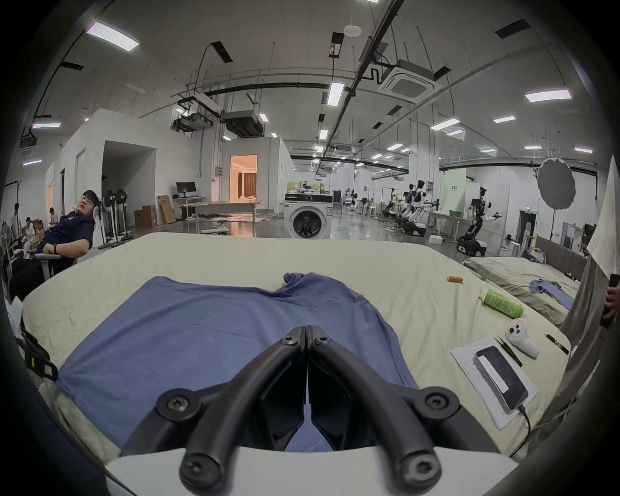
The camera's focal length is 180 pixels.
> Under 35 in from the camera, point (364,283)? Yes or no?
yes
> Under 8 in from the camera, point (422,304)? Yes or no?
no
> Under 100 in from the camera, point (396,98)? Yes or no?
no
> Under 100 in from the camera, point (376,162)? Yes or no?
no
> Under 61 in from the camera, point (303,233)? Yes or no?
no
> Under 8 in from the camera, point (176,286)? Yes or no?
no
